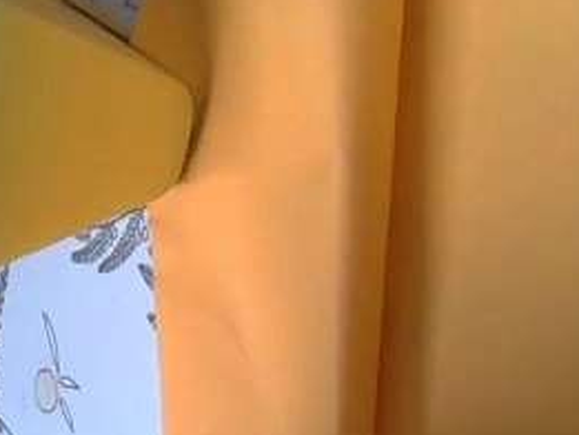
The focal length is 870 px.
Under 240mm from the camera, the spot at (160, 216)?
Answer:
yes
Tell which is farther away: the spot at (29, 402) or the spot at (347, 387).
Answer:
the spot at (29, 402)
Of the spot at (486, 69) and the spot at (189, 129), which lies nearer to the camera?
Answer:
the spot at (486, 69)
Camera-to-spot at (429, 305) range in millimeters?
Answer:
90mm
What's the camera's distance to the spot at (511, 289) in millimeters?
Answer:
83mm
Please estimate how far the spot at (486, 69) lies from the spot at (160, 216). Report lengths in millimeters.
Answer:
52mm
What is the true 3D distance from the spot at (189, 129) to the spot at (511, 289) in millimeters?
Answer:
51mm
